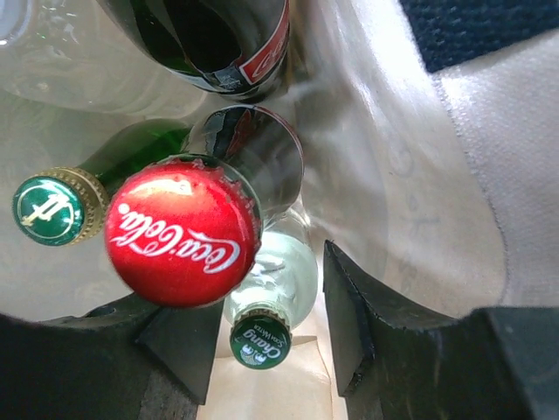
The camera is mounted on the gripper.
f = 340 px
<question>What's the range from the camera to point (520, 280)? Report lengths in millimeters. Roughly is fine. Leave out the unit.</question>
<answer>63</answer>
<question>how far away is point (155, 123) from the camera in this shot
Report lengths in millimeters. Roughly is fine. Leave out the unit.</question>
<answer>208</answer>
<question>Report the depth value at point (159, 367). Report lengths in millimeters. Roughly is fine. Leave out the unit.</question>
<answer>74</answer>
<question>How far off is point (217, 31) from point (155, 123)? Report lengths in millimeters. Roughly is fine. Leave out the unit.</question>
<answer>122</answer>
